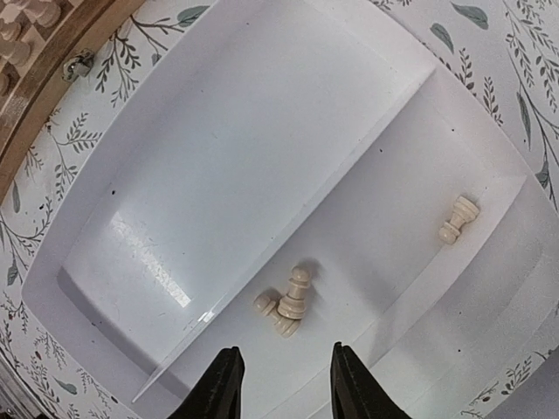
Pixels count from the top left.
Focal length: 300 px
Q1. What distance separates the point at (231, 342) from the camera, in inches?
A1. Its depth is about 6.6 in.

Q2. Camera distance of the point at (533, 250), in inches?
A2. Somewhere near 6.2 in.

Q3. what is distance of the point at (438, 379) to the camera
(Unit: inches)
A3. Approximately 6.6 in.

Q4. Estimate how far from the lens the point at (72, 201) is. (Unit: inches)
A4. 5.7 in.

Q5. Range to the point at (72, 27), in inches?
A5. Roughly 5.3 in.

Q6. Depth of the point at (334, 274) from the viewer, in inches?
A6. Depth: 6.4 in.

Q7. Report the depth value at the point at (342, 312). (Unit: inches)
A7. Depth: 6.5 in.

